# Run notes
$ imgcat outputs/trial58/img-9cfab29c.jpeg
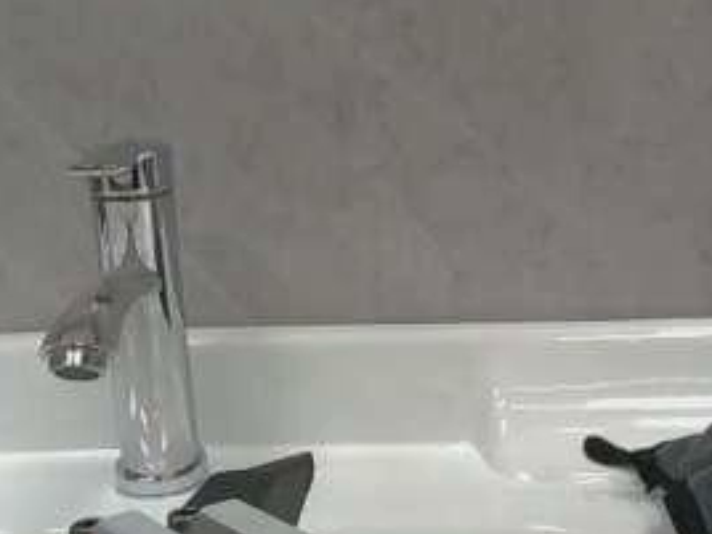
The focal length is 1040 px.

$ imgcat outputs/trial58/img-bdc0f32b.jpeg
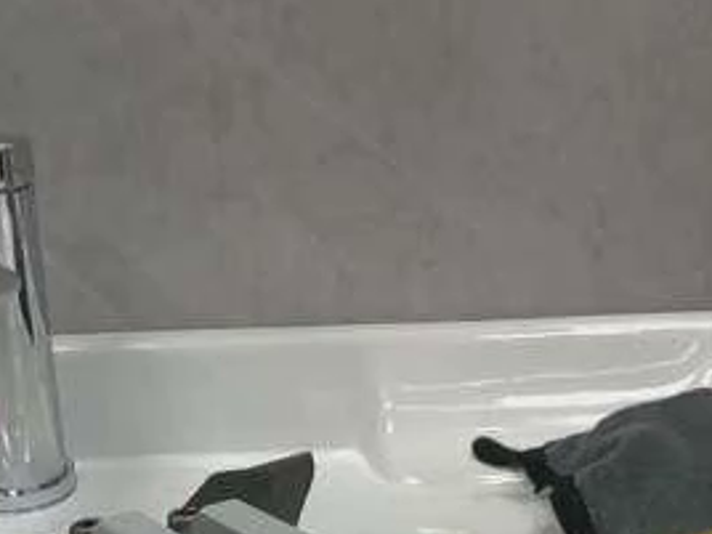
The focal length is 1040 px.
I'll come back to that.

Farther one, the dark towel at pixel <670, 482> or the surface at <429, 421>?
the surface at <429, 421>

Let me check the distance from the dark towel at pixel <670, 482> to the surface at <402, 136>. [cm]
26.4 centimetres

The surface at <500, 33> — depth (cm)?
59.6 centimetres

